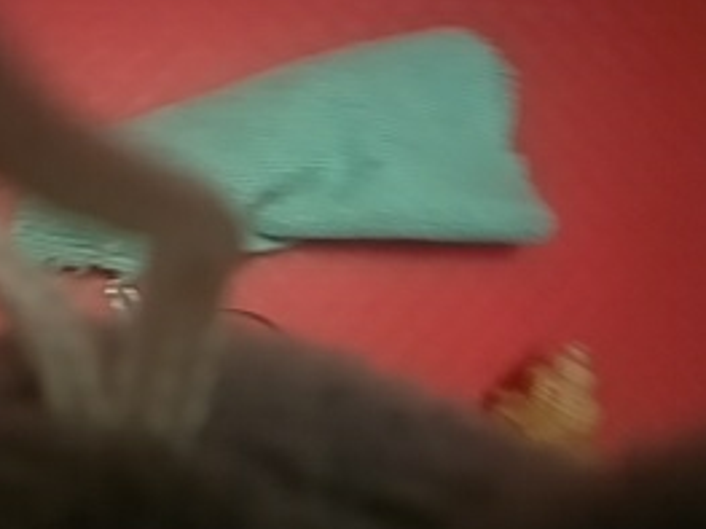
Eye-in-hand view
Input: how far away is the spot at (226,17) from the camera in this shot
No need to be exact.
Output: around 24 centimetres
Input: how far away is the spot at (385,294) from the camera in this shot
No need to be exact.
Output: around 25 centimetres
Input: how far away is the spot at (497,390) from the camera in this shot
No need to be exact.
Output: around 26 centimetres
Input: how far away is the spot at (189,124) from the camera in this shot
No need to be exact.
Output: around 22 centimetres
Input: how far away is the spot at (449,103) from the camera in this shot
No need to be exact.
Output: around 24 centimetres
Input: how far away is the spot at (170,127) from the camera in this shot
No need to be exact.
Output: around 22 centimetres
